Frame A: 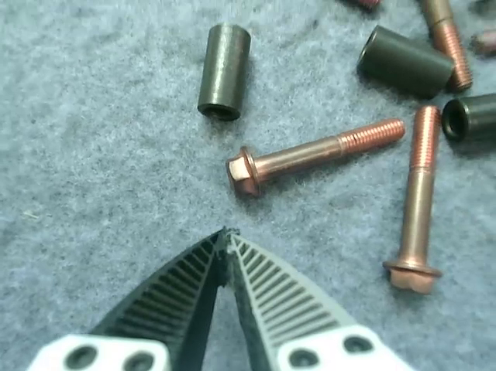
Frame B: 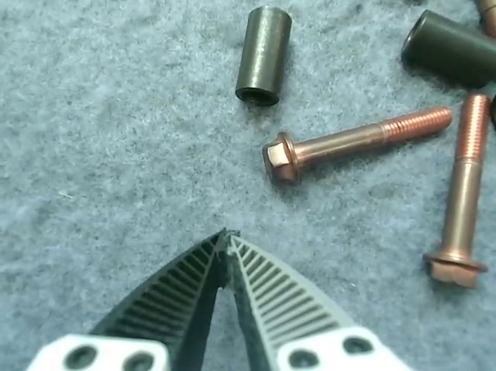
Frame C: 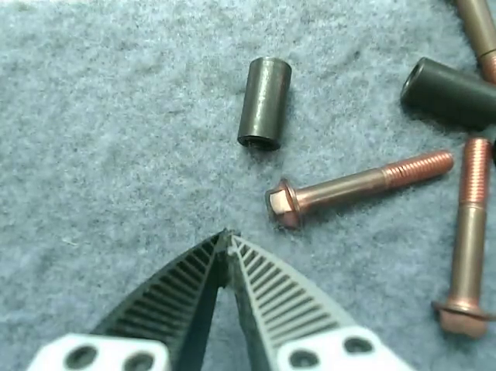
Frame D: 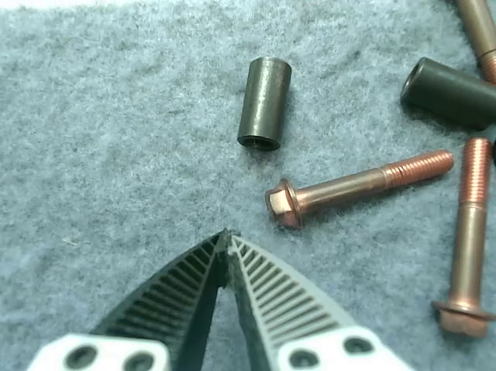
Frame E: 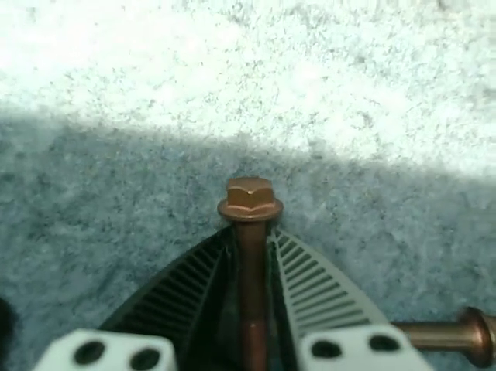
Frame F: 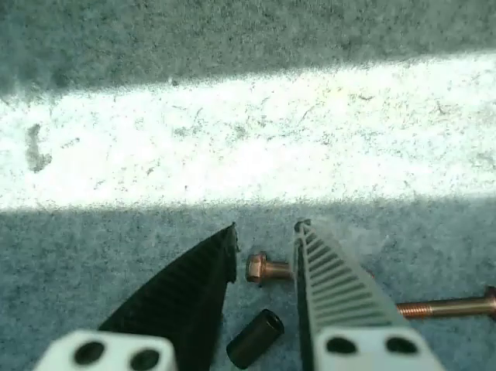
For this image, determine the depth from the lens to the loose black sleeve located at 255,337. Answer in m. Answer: around 0.205 m
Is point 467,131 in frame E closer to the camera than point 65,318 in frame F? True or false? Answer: true
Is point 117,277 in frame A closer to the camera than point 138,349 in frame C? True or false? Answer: false
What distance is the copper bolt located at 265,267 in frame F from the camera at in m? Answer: around 0.206 m
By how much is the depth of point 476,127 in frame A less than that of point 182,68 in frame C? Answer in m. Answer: 0.021 m
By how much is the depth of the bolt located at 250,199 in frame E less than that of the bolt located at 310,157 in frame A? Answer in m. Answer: 0.032 m
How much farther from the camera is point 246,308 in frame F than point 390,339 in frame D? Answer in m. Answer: 0.083 m
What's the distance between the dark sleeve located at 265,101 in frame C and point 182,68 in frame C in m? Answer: around 0.046 m
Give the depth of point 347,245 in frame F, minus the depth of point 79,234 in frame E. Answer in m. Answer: 0.093 m
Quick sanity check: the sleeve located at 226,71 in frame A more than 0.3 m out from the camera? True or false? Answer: false
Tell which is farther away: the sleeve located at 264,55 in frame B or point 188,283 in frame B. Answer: the sleeve located at 264,55 in frame B
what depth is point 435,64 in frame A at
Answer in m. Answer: around 0.137 m
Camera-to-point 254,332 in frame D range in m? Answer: around 0.090 m
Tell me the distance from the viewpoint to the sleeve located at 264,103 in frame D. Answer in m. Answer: around 0.136 m
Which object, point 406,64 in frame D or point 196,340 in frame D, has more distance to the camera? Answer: point 406,64 in frame D
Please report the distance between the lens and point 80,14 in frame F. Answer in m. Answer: around 0.190 m
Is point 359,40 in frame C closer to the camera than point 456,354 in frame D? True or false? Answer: false
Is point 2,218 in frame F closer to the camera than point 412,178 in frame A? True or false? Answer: false
